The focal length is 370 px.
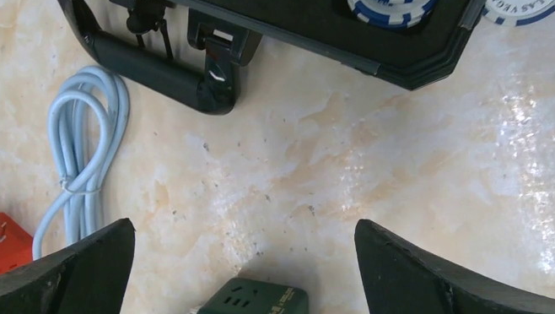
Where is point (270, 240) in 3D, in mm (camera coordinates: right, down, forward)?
(-5, 57, 247)

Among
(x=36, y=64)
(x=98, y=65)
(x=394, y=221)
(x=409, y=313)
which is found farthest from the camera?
(x=36, y=64)

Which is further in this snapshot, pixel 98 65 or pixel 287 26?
pixel 98 65

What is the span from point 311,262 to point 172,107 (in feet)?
0.472

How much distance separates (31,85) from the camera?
307mm

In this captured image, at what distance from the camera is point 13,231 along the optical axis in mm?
336

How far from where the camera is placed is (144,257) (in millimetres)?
291

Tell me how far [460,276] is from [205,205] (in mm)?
197

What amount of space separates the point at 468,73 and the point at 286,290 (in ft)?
0.534

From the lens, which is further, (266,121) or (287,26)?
(266,121)

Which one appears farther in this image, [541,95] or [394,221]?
[394,221]

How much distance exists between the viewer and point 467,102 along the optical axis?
0.636 ft

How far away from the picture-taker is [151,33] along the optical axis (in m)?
0.241

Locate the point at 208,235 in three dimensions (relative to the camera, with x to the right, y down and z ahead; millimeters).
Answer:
(-51, 58, 264)

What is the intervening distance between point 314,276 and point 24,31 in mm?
309

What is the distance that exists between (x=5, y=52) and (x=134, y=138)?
0.520 feet

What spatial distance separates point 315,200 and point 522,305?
165 mm

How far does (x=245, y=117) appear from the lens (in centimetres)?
23.9

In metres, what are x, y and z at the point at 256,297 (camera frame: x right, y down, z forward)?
(-0.013, 0.088, 0.225)

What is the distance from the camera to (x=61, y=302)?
8.5 centimetres

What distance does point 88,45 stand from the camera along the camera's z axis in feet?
0.810

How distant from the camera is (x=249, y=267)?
0.842 ft

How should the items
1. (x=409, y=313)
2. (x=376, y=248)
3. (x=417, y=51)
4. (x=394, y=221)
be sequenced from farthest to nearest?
(x=394, y=221)
(x=417, y=51)
(x=376, y=248)
(x=409, y=313)
